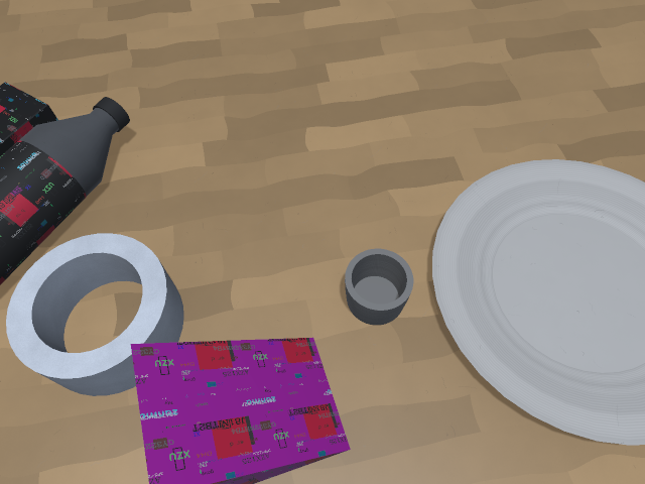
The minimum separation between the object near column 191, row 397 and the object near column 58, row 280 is 0.015m.
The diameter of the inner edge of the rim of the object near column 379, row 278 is 0.041m.
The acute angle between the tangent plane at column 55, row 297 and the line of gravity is 0°.
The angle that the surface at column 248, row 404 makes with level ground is 38°.
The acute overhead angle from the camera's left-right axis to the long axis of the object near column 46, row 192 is 61°.
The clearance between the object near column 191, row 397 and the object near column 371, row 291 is 0.036m.
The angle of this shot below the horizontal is 60°.
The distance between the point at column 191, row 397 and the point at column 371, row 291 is 0.165m.
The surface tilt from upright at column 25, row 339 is 90°.
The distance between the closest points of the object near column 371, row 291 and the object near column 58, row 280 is 0.127m.
